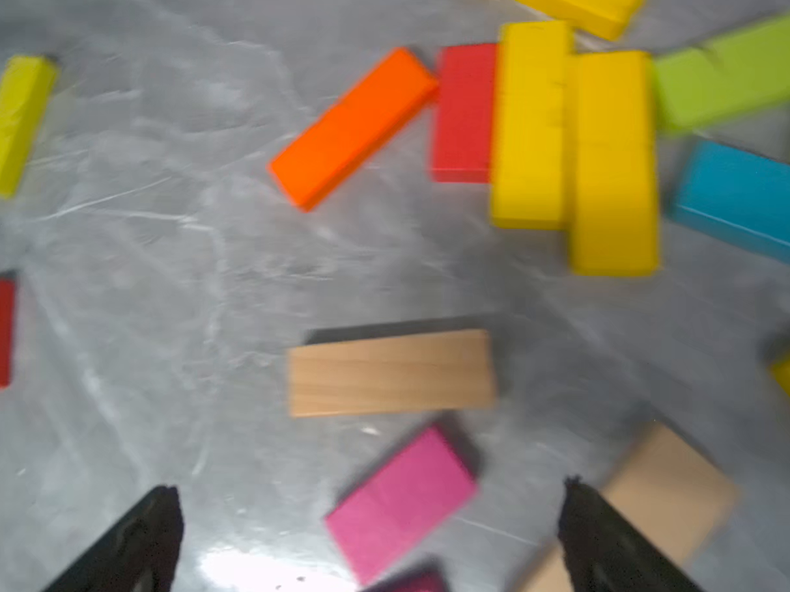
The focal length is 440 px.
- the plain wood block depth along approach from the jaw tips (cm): 8.8
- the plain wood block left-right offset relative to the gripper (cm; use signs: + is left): -1.6
